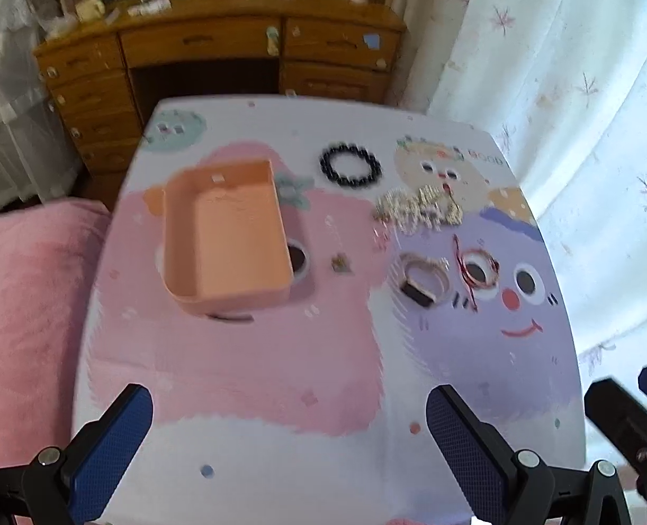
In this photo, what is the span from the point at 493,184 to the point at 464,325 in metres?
0.295

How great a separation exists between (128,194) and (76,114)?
903 millimetres

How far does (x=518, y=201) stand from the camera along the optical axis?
515 mm

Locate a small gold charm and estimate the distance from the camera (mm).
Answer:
(339,264), 384 mm

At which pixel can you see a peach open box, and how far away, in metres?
(224,239), 0.376 metres

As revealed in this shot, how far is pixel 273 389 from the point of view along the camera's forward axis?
30.2 centimetres

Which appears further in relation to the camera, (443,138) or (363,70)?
(363,70)

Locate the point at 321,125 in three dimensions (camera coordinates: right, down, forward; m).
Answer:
(0.002, -0.232, 0.517)

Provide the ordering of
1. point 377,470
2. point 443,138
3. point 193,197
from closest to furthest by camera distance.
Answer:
1. point 377,470
2. point 193,197
3. point 443,138

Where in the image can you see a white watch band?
(420, 281)

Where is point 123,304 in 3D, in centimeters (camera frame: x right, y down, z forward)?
(-22.6, 4.4, 31.8)

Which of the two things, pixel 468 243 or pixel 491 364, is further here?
pixel 468 243

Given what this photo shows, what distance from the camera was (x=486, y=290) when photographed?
1.320 feet

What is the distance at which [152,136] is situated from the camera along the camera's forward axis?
459mm

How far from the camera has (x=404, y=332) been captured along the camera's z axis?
0.354 meters

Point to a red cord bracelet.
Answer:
(473, 273)

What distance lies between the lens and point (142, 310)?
1.045 ft

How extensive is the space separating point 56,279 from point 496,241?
76.7 cm

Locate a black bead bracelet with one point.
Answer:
(350, 165)

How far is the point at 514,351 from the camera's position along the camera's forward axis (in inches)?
14.35

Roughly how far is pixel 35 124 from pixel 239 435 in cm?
131.6

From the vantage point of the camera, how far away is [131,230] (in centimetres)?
36.8
